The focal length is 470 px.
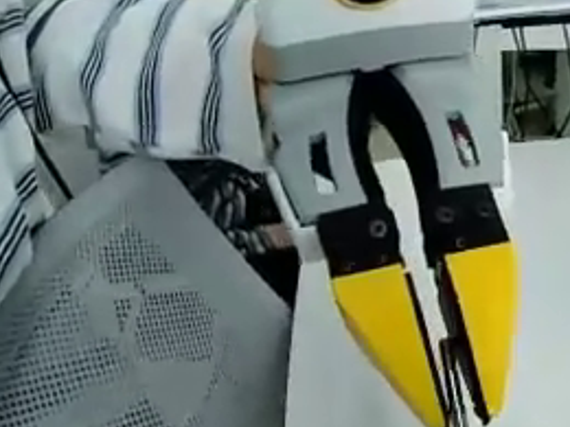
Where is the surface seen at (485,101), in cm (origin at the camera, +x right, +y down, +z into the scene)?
(6.8, -4.1, 15.0)

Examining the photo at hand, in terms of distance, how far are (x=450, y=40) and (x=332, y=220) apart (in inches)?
3.17

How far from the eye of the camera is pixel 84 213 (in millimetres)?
262

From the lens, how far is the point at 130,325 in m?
0.26

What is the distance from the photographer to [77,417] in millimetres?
201

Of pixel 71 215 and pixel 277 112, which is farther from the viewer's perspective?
pixel 71 215

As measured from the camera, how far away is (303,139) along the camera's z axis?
0.16m

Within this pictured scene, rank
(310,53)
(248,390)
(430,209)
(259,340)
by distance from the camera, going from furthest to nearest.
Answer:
(259,340) > (248,390) > (310,53) > (430,209)

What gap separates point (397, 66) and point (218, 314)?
0.21 m

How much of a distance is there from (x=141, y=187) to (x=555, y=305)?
0.952 feet

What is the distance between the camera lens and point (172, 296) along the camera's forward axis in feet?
0.94

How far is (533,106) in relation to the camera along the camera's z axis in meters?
2.20

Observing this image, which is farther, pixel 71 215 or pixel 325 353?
pixel 325 353

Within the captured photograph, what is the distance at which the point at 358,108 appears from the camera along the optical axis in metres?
0.17

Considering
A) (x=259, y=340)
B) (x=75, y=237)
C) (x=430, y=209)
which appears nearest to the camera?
(x=430, y=209)

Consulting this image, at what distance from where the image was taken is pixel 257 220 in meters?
0.98

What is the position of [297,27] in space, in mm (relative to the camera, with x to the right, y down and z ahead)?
(0, -62, 149)

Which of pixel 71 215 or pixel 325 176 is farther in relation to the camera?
pixel 71 215

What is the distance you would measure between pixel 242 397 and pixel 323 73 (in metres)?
0.21

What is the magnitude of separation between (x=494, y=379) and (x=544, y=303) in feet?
0.69

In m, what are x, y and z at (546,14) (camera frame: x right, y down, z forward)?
(0.320, -0.281, 0.508)

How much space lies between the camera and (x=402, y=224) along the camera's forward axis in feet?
1.37

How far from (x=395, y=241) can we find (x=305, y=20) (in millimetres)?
80
